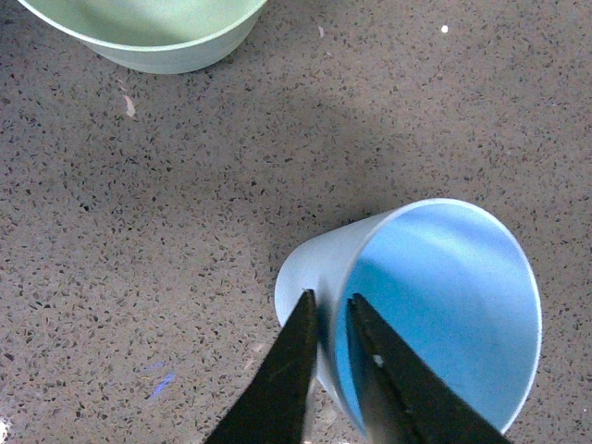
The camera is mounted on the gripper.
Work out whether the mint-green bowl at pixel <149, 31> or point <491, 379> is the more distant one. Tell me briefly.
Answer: The mint-green bowl at pixel <149, 31> sits farther back.
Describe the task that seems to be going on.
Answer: The gripper seems to be picking up or placing a blue cup lying on its side.
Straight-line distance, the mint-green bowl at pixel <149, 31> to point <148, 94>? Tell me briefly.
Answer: It comes to 1.2 inches.
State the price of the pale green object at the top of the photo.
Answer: Can't tell from the photo.
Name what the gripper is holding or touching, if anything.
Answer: The rim of a light blue cup, it seems.
